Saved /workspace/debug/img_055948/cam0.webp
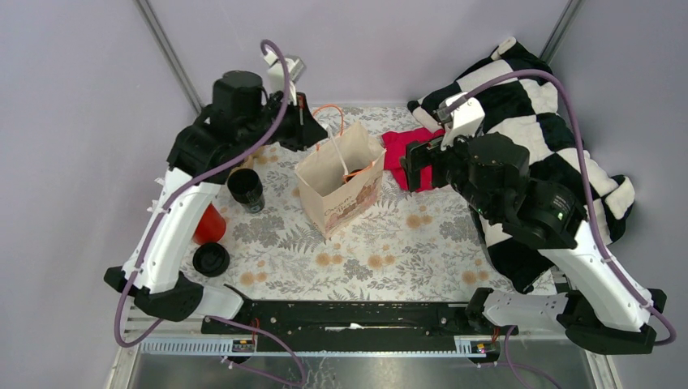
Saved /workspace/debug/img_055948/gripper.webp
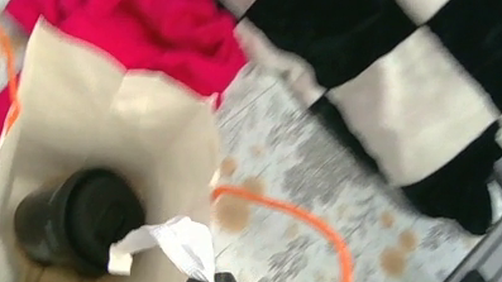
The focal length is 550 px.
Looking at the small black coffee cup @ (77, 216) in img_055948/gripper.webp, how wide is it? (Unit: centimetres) 11.5 centimeters
